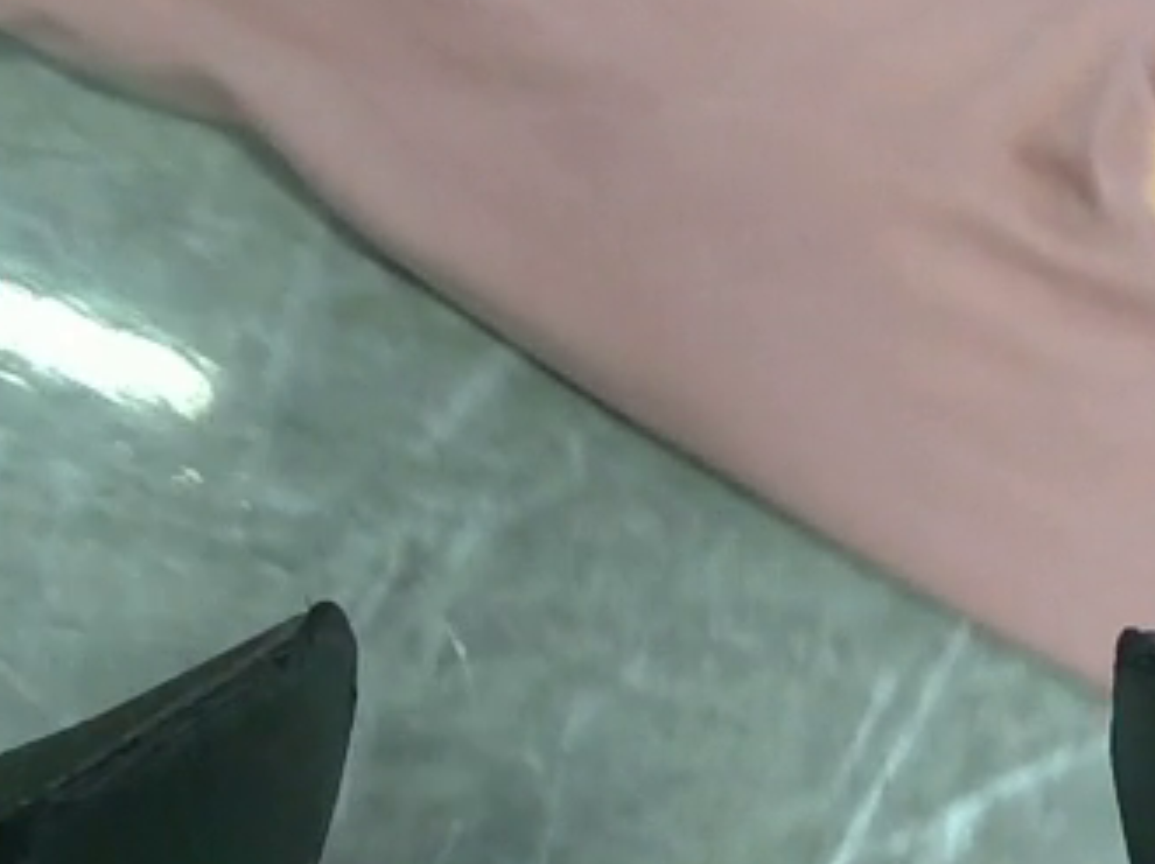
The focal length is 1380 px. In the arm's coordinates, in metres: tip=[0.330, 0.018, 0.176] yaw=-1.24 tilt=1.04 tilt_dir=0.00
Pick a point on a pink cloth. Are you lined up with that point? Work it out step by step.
Pink cloth: pixel (736, 8)
Spot straight below the gripper: (383, 618)
Gap right in the picture ≈ 0.074 m
Gap up in the picture ≈ 0.144 m
Picture right, in the arm's axes = (cos(yaw), sin(yaw)) = (cos(-1.24), sin(-1.24)) = (0.325, -0.946)
Picture up, in the arm's axes = (-sin(yaw), cos(yaw)) = (0.946, 0.325)
Move = gap right * picture right + gap up * picture up = 0.074 * (0.325, -0.946) + 0.144 * (0.946, 0.325) = (0.160, -0.023) m
New position = tip + move = (0.330, 0.018) + (0.160, -0.023) = (0.490, -0.005) m
Length of the move = sqrt(0.160^2 + (-0.023)^2) = 0.162 m
Lined up (within 0.02 m)? 0.162 >= 0.02, so no
